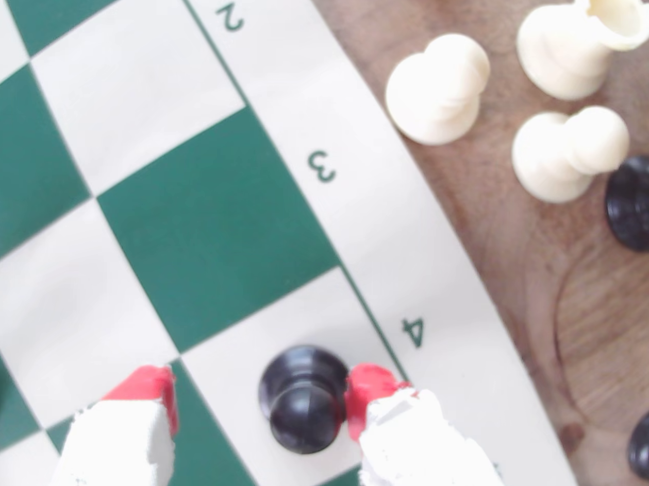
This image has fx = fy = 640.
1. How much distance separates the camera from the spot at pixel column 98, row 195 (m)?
0.124 m.
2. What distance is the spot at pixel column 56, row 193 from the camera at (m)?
0.124 m.
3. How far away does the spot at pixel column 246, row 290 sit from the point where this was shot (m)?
0.124 m.
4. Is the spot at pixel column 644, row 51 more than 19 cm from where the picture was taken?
Nope.
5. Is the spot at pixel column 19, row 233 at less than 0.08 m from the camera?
Nope.
